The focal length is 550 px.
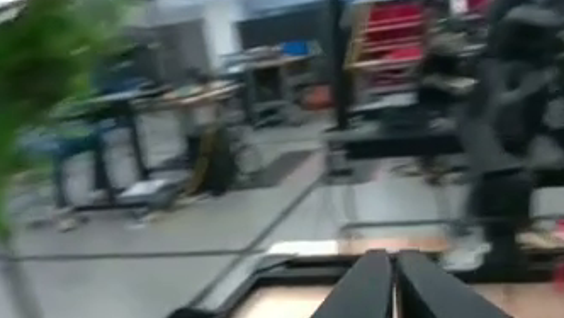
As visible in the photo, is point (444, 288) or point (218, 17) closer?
point (444, 288)

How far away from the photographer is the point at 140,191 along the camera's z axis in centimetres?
510.2

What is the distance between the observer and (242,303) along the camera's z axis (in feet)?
2.631

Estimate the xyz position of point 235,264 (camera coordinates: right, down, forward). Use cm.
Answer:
(-27.7, 64.9, 341.8)

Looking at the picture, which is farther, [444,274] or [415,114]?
[415,114]

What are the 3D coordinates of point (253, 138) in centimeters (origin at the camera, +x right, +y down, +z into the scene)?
(-28.8, -22.0, 615.6)

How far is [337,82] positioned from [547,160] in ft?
1.592

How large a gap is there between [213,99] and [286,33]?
106.6 cm

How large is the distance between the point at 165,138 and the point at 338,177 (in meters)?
4.480

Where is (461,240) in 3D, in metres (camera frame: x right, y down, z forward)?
(0.279, 0.127, 0.826)

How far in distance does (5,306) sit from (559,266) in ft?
11.323

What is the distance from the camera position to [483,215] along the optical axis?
69.4 centimetres

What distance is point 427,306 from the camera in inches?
3.04

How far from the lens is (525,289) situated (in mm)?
689

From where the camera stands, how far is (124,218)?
491.2cm

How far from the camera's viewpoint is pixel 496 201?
0.681m

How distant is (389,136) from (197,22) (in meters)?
4.847

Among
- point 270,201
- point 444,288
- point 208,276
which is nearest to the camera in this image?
point 444,288

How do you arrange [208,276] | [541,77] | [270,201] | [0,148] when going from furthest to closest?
[270,201]
[208,276]
[541,77]
[0,148]

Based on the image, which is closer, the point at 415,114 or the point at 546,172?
the point at 546,172

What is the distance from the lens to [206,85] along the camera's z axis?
18.883 ft

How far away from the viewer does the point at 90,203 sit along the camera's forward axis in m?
5.268

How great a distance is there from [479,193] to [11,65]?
21.61 inches
